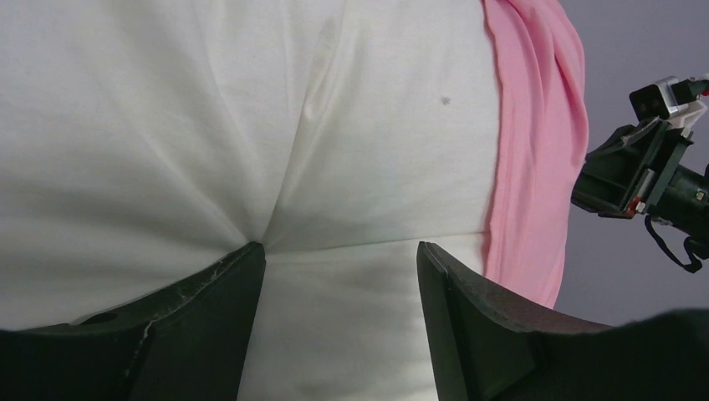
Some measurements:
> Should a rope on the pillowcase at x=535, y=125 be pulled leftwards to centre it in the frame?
yes
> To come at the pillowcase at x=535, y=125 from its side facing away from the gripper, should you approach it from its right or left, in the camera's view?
right
